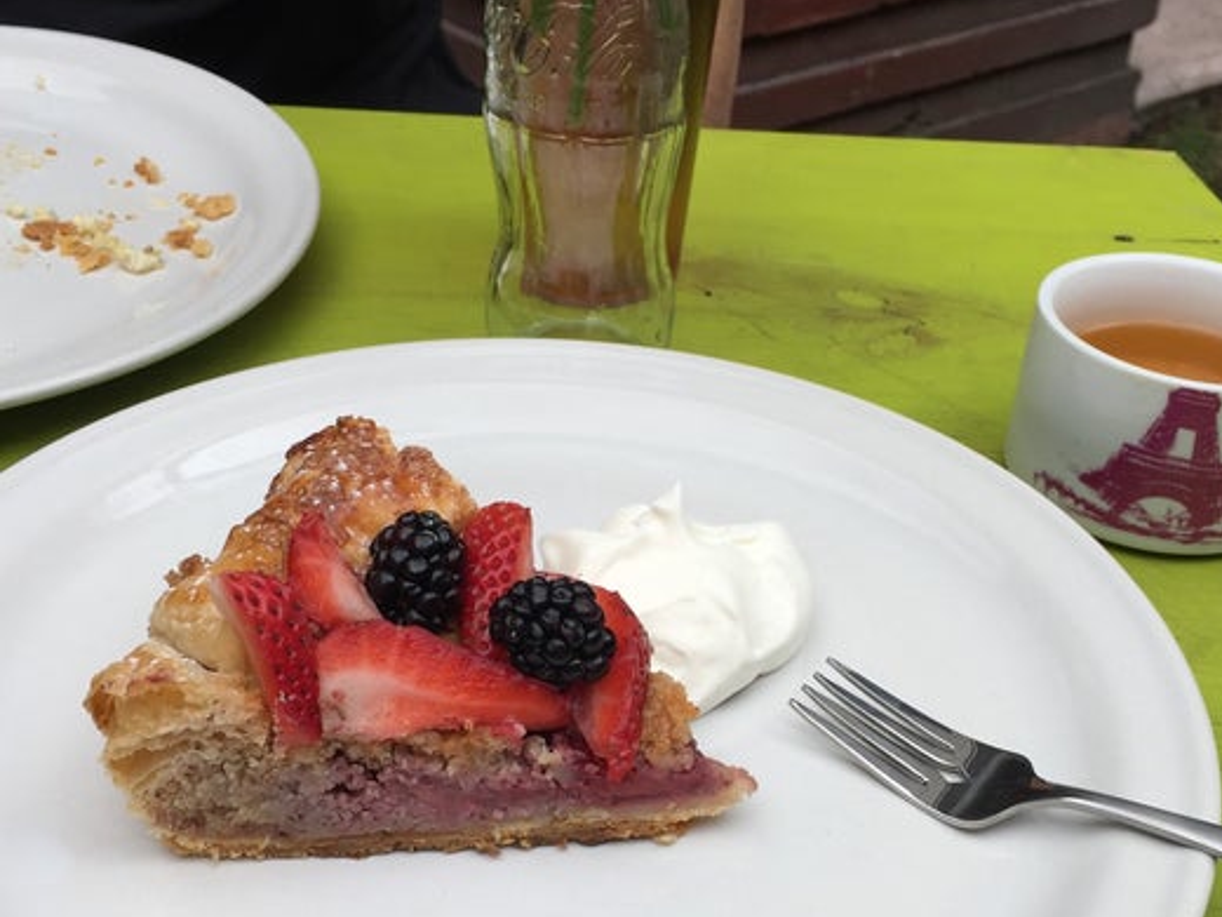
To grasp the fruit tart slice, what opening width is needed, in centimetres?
7.7 centimeters.

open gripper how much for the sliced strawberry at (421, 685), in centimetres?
1.9 centimeters.

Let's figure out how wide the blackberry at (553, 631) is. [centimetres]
2.0 centimeters.

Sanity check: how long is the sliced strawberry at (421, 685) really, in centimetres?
4.7 centimeters.

